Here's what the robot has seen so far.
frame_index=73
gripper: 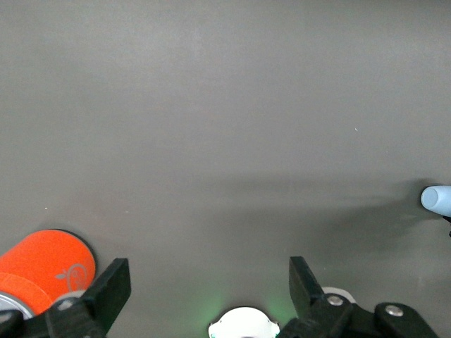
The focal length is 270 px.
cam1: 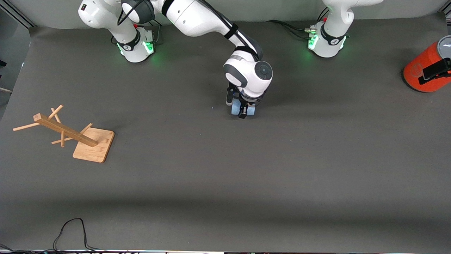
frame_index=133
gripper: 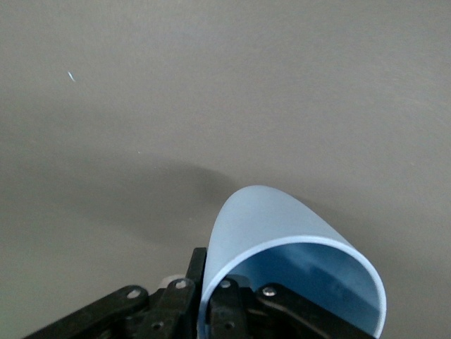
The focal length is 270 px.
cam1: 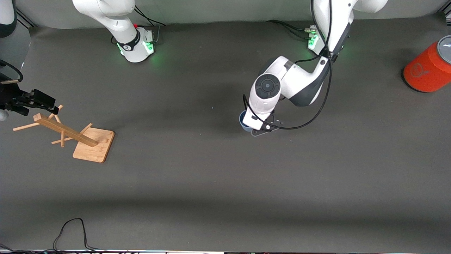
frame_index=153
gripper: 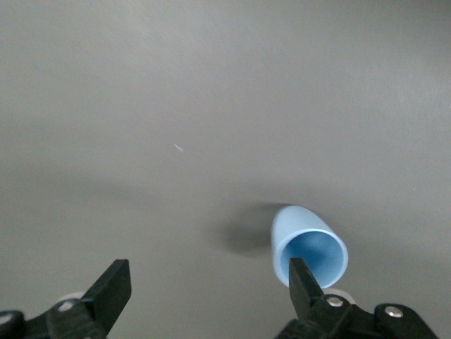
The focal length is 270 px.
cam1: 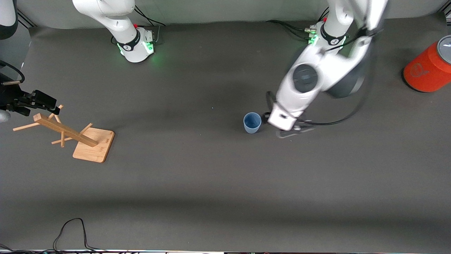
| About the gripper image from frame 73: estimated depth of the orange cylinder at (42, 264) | 52.4 centimetres |
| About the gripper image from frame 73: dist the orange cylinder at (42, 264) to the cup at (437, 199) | 83.0 centimetres |
